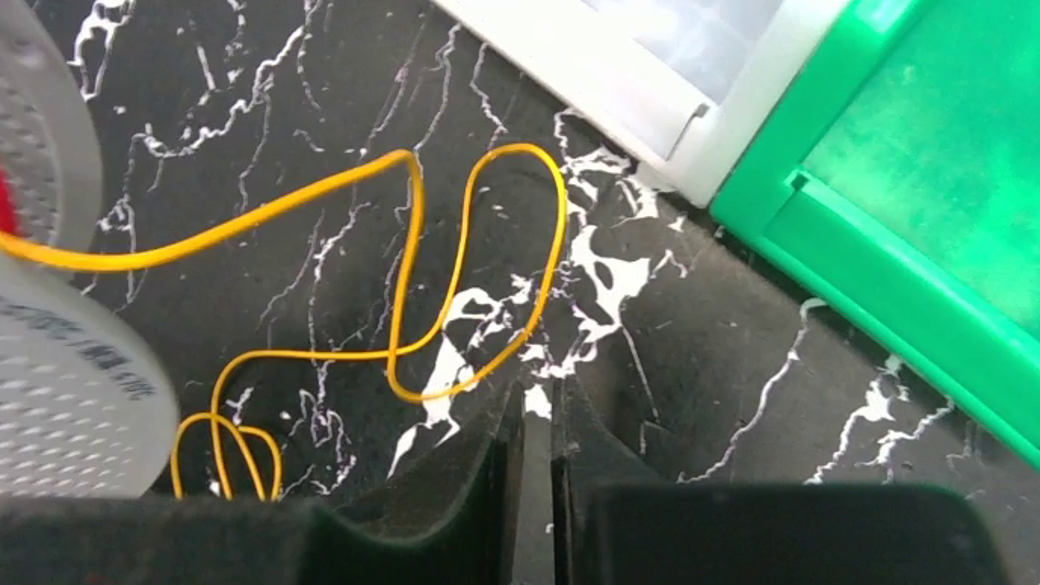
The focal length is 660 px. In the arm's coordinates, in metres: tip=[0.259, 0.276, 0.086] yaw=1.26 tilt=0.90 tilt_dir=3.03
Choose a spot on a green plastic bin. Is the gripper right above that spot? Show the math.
Green plastic bin: at (966, 185)
Spot straight below the gripper: (593, 370)
Error right in the image ≈ 0.112 m
Error up in the image ≈ 0.056 m
Image right, in the arm's axes = (cos(yaw), sin(yaw)) = (cos(1.26), sin(1.26)) = (0.306, 0.952)
Image up, in the arm's axes = (-sin(yaw), cos(yaw)) = (-0.952, 0.306)
Move = error right * image right + error up * image up = 0.112 * (0.306, 0.952) + 0.056 * (-0.952, 0.306) = (-0.019, 0.124) m
Target = tip + move = (0.259, 0.276) + (-0.019, 0.124) = (0.240, 0.400) m
Distance to move = sqrt((-0.019)^2 + 0.124^2) = 0.125 m
Lined up (within 0.02 m)? 0.125 >= 0.02, so no
